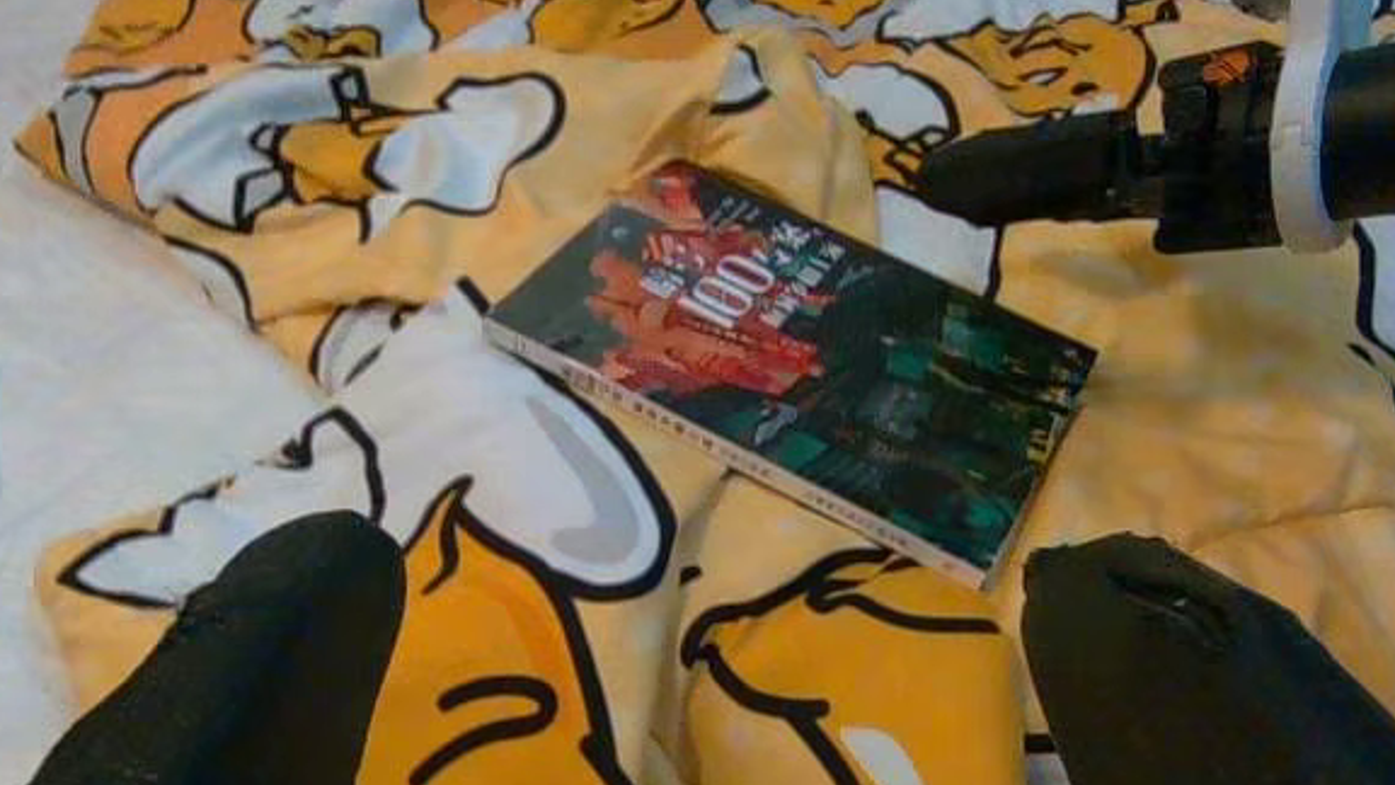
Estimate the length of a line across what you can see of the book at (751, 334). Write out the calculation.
Physical span: about 19.9 cm
Edge pixels: (563, 246), (1045, 473)
Span in the image = sqrt((1045 - 563)^2 + (473 - 246)^2) = 533 px
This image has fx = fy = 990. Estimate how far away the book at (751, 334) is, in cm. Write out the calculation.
Distance = focal length * physical span / span in the image = 990 * 19.9 / 533 = 37.0 cm
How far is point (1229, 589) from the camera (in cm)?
7.9
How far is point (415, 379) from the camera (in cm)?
37.7
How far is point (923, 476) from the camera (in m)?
0.33
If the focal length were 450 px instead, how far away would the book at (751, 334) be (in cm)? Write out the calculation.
Distance = focal length * physical span / span in the image = 450 * 19.9 / 533 = 16.8 cm
